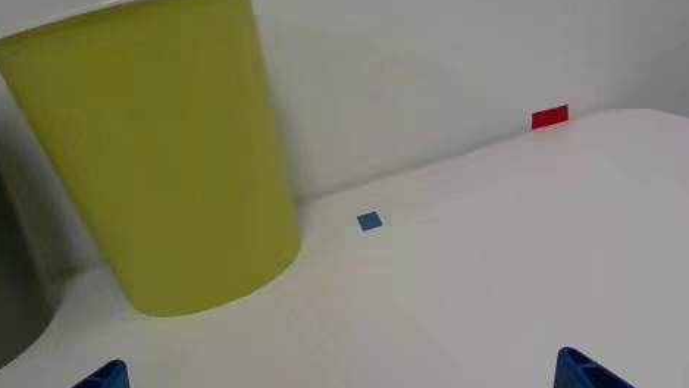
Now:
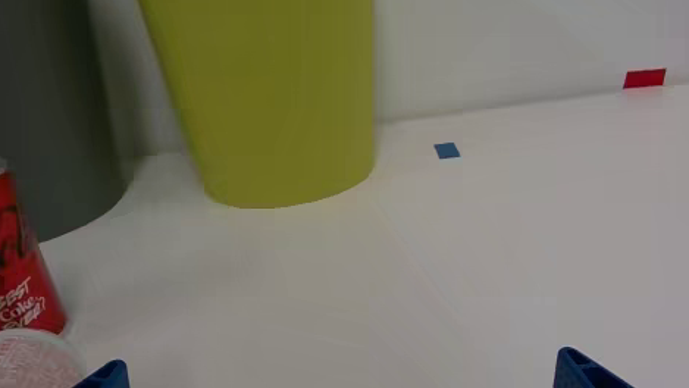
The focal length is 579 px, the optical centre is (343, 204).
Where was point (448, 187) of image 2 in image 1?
[372, 259]
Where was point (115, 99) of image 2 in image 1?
[35, 222]
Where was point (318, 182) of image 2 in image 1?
[242, 277]
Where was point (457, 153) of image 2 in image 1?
[379, 222]
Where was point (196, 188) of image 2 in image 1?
[125, 301]
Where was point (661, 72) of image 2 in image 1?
[564, 109]
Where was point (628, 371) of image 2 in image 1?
out of view
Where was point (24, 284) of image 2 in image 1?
out of view
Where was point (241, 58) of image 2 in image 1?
[142, 170]
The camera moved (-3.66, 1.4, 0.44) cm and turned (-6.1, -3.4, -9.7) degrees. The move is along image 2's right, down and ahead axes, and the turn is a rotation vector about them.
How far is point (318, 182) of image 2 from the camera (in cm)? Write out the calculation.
Same point in image 1: (242, 277)
Lens distortion: small
Without the rotation = (242, 277) rotated by (6.1, 3.4, 9.7) degrees = (272, 200)
Parallax in x = 272 - 318 = -46 px
Pixels from centre = 272 - 343 = -71 px
Depth = (focal length * move right - pixels from centre * move ahead) / parallax = (579 * (-3.66) - (-71) * 0.44) / (-46) = (-2119.14 - (-31.24)) / (-46) = -2087.9 / (-46) = 45.4 cm
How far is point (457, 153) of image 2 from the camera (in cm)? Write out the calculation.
Same point in image 1: (379, 222)
Lens distortion: small
Without the rotation = (379, 222) rotated by (6.1, 3.4, 9.7) degrees = (415, 169)
Parallax in x = 415 - 457 = -42 px
Pixels from centre = 415 - 343 = 72 px
Depth = (focal length * move right - pixels from centre * move ahead) / parallax = (579 * (-3.66) - 72 * 0.44) / (-42) = (-2119.14 - 31.68) / (-42) = -2150.82 / (-42) = 51.2 cm
